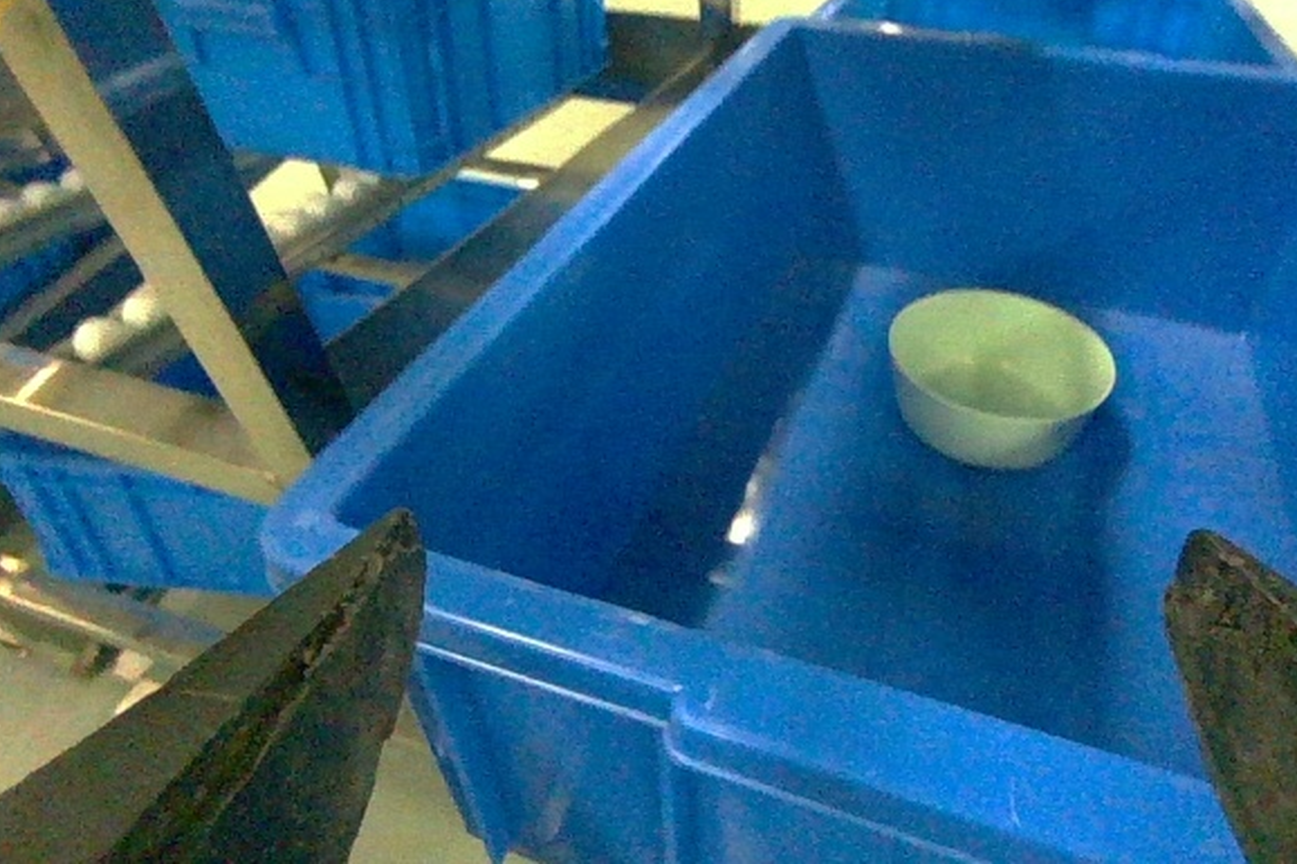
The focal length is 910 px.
What's the length of the vector from the green bowl to the deep blue crate?
A: 16.4 inches
B: 35.6 inches
C: 24.2 inches
Answer:
A
What does the green bowl measure across?
A: 4.6 inches
B: 6.5 inches
Answer:
A
camera to the green bowl distance pls
A: 21.6 inches
B: 12.6 inches
Answer:
A
